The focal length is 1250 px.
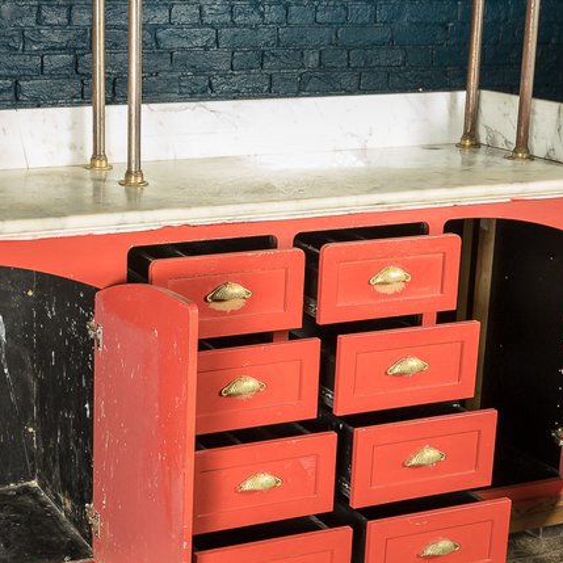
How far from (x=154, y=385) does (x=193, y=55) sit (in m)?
2.58

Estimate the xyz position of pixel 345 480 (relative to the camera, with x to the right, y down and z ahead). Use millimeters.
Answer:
(154, 485, 3068)

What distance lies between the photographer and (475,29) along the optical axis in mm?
3763

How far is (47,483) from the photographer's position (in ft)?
11.2

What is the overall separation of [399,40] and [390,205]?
238 centimetres

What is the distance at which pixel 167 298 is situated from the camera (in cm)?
250

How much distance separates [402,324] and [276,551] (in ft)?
2.62

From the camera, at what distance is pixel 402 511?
3.23 meters

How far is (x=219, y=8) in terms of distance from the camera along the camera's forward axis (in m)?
4.91

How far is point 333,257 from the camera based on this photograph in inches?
117

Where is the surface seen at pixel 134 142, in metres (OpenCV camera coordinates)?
(-0.37, -0.35, 3.11)

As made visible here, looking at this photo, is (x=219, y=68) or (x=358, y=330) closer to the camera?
(x=358, y=330)

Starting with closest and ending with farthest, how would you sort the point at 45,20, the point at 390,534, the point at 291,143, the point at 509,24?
the point at 390,534 < the point at 291,143 < the point at 45,20 < the point at 509,24

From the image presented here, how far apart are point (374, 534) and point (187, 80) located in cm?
245

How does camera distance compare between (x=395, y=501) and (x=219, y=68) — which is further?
(x=219, y=68)

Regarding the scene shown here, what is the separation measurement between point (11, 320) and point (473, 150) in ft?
4.82

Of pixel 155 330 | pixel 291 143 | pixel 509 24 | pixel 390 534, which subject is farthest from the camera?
pixel 509 24

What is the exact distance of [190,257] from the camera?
2825mm

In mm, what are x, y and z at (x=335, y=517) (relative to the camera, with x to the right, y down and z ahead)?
(131, 586, 3128)

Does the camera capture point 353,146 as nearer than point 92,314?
No

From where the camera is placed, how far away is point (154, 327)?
255cm

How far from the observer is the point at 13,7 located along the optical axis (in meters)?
4.50

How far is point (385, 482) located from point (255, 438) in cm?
33
